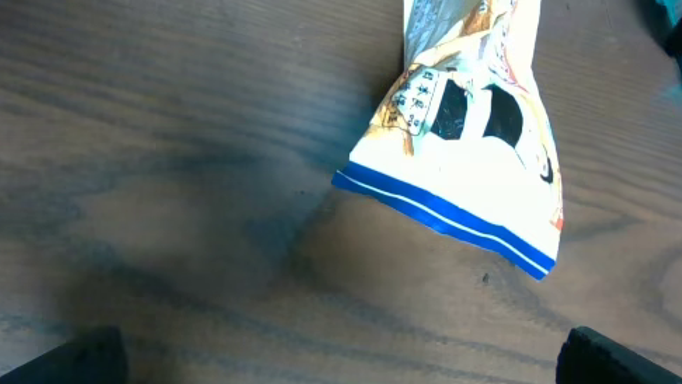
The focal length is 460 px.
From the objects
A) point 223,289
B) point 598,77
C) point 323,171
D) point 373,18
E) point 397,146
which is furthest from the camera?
point 598,77

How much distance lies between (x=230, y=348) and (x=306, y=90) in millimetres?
116

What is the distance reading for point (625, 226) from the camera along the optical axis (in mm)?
259

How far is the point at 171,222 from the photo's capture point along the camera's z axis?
6.80 inches

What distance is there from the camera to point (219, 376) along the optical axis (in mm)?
164

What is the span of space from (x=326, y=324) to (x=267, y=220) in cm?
4.8

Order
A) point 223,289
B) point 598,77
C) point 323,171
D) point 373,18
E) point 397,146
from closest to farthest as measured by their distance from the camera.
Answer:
point 397,146, point 223,289, point 323,171, point 373,18, point 598,77

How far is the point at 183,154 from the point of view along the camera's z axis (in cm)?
18.1

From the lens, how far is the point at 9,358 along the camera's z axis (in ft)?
0.47

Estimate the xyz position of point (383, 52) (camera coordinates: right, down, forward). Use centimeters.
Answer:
(2.2, -7.1, 23.2)

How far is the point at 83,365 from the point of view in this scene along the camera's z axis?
0.09 meters

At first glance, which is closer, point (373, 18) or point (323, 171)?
point (323, 171)

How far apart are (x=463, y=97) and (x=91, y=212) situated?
0.14 meters

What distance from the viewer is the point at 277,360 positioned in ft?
0.56

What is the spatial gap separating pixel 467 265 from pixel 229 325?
112mm

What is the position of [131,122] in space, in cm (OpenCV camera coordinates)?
(-8.2, -2.7, 17.8)

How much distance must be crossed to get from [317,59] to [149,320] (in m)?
0.14

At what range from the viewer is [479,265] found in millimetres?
216

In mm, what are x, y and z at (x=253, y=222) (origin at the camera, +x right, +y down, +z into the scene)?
(-35, 12, 184)

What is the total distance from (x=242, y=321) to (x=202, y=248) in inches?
1.24

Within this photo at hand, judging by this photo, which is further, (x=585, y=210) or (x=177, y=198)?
(x=585, y=210)

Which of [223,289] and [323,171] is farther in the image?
[323,171]

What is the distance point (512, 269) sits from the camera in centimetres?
22.2
